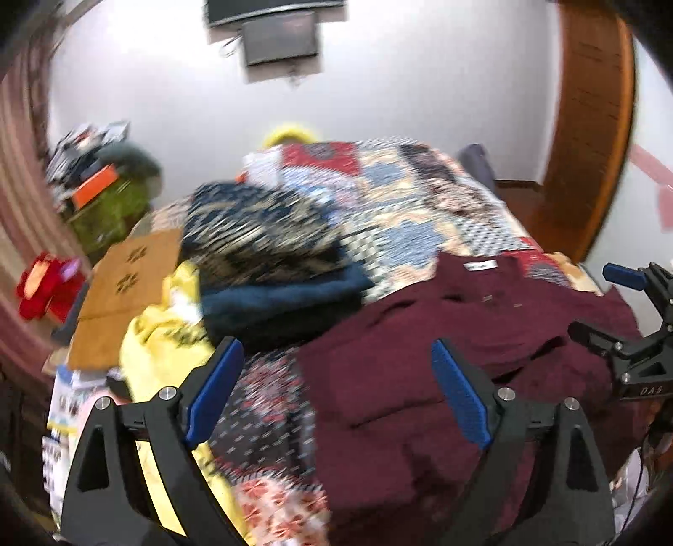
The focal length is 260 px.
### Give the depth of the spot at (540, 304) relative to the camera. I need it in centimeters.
Roughly 33.8 cm from the viewpoint.

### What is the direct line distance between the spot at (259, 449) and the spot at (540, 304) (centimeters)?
47.7 cm

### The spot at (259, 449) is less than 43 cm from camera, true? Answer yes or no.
Yes.

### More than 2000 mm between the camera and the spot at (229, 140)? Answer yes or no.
No.

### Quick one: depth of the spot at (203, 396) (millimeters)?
It's about 70 mm away.

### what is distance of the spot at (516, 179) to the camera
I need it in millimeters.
Close to 1711 mm.

